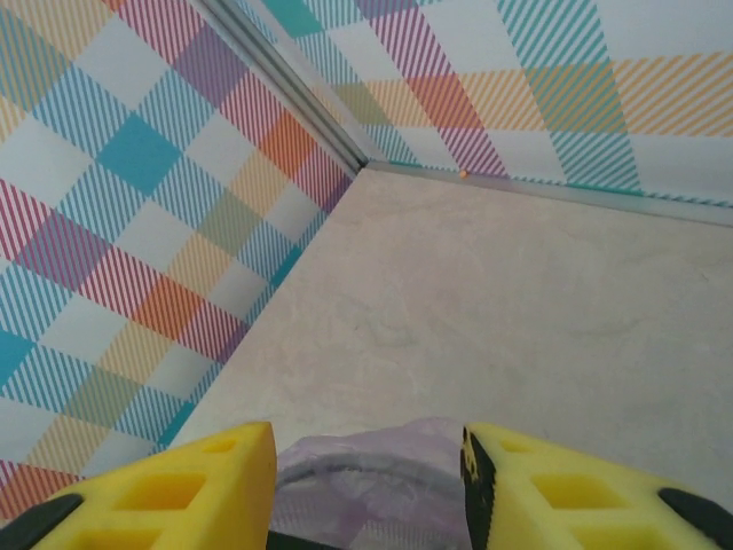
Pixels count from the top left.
How far do you reckon the surface at (542,493) is from the surface at (625,159)?
a. 50 cm b. 80 cm
a

Let me know the depth of the surface at (542,493).
a. 2 cm b. 4 cm c. 12 cm d. 7 cm
d

i need the depth for the surface at (166,416)
a. 79 cm b. 171 cm
a

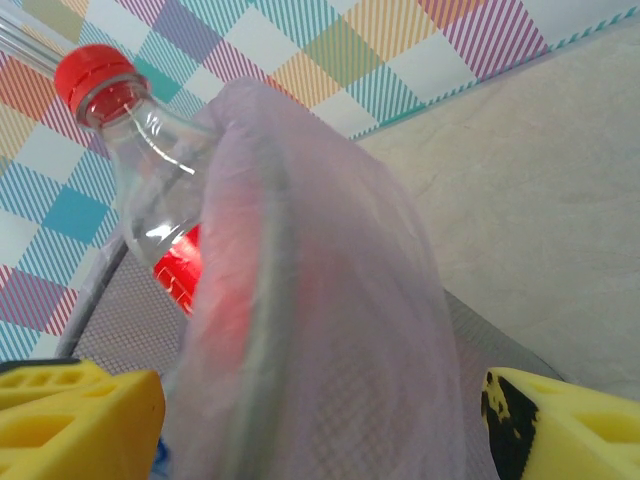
How far do you reckon the surface at (487,205) is from the surface at (620,115)?
a. 13 cm b. 8 cm
a

Let me know the depth of the surface at (634,364).
a. 6 cm b. 3 cm c. 26 cm d. 12 cm
c

i need the depth for the surface at (407,163)
a. 112 cm b. 25 cm c. 53 cm
c

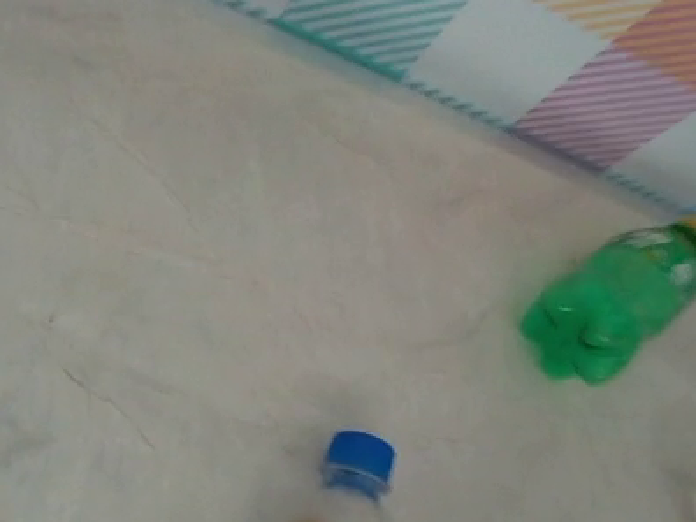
How far do you reckon the surface at (14,507) is from the surface at (424,494)?
a. 38 cm b. 19 cm c. 79 cm
b

Let me know the depth of the surface at (14,507).
a. 115 cm b. 12 cm c. 26 cm d. 54 cm
c

i need the depth for the surface at (424,494)
a. 16 cm b. 34 cm c. 72 cm
b

